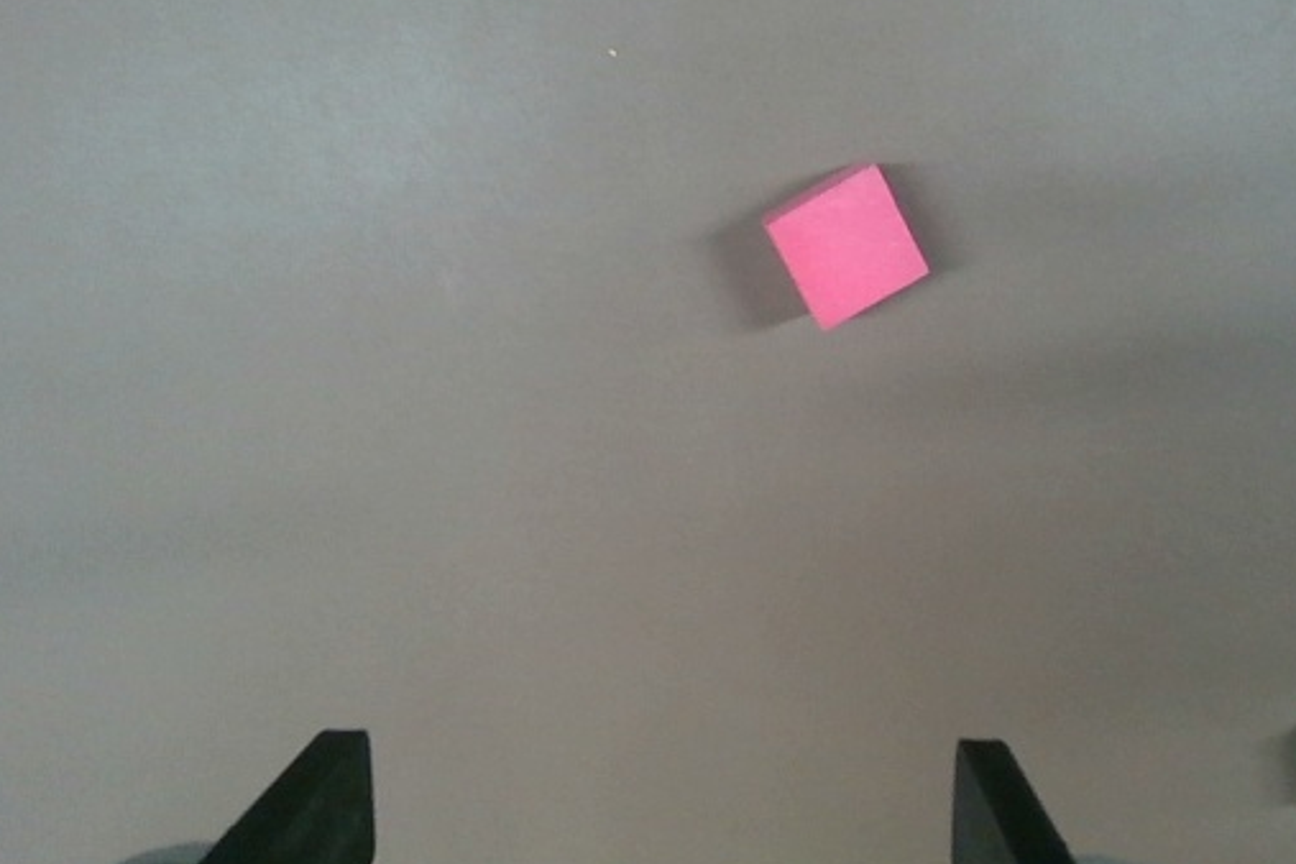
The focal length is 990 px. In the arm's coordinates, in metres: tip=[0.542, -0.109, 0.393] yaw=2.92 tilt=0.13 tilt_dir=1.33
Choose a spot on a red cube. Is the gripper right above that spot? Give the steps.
Red cube: at (849, 241)
Where the gripper would land: (709, 374)
Offset right in the picture ≈ 0.070 m
Offset up in the picture ≈ 0.074 m
Picture right, in the arm's axes = (cos(yaw), sin(yaw)) = (cos(2.92), sin(2.92)) = (-0.976, 0.220)
Picture up, in the arm's axes = (-sin(yaw), cos(yaw)) = (-0.220, -0.976)
Move = offset right × picture right + offset up × picture up = 0.070 × (-0.976, 0.220) + 0.074 × (-0.220, -0.976) = (-0.085, -0.057) m
Target = tip + move = (0.542, -0.109) + (-0.085, -0.057) = (0.457, -0.166) m
Length of the move = √((-0.085)² + (-0.057)²) = 0.102 m
Lined up (within 0.02 m)? 0.102 ≥ 0.02, so no
